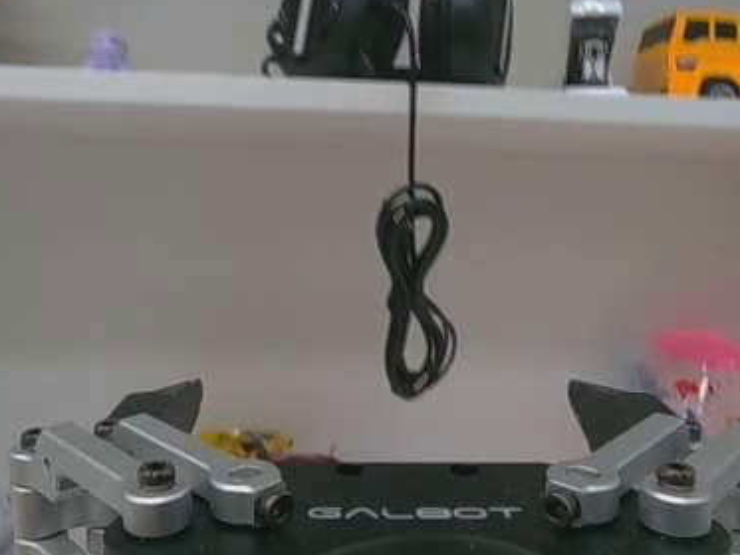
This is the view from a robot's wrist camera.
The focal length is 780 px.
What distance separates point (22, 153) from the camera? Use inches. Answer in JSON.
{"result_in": 25.5}

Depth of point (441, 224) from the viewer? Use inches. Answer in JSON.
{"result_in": 16.5}

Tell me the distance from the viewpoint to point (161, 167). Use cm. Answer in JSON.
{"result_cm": 66.5}

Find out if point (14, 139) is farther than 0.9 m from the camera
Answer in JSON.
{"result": false}

